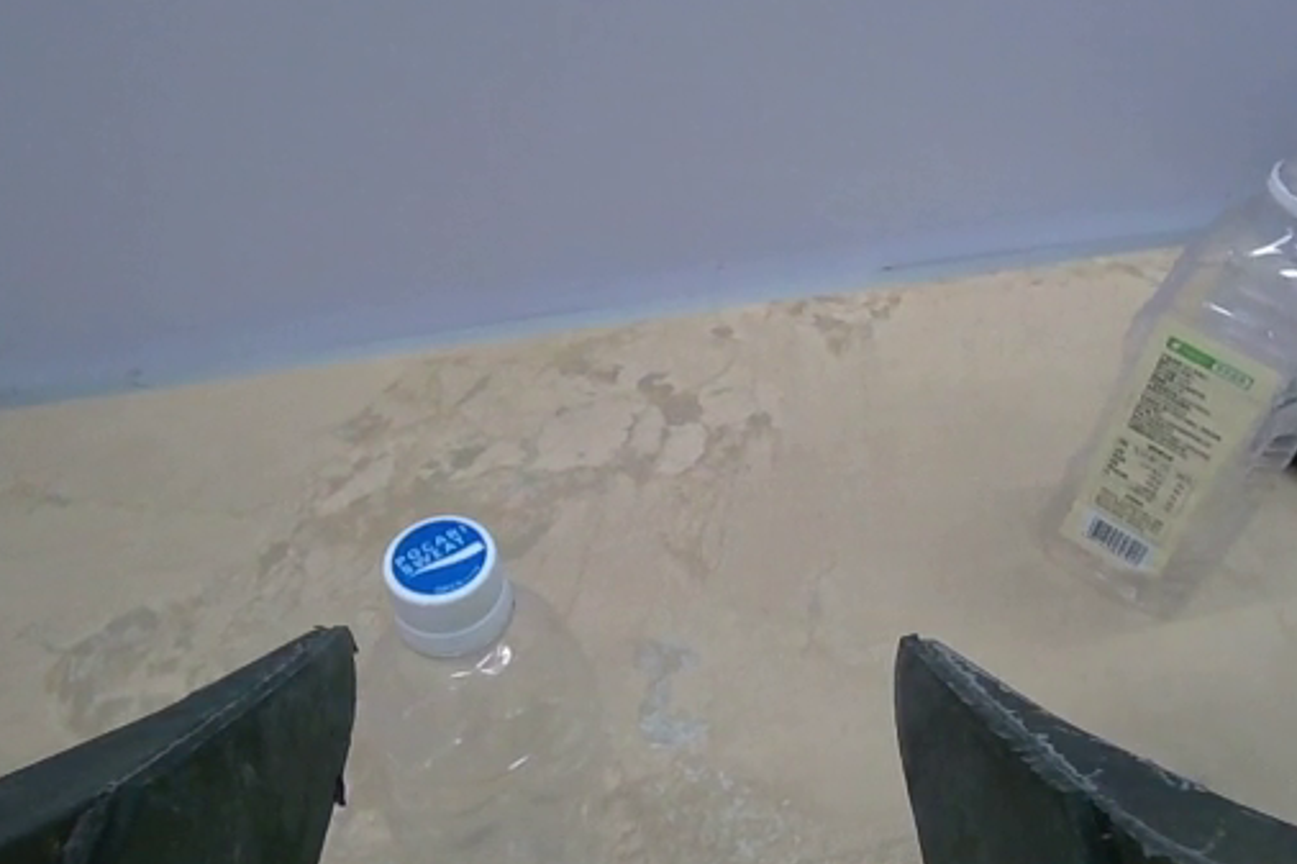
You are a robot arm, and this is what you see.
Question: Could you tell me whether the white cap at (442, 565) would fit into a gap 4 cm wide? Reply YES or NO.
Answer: YES

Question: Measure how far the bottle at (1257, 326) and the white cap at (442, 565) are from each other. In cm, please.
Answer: 32

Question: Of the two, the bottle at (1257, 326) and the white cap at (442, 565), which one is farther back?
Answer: bottle

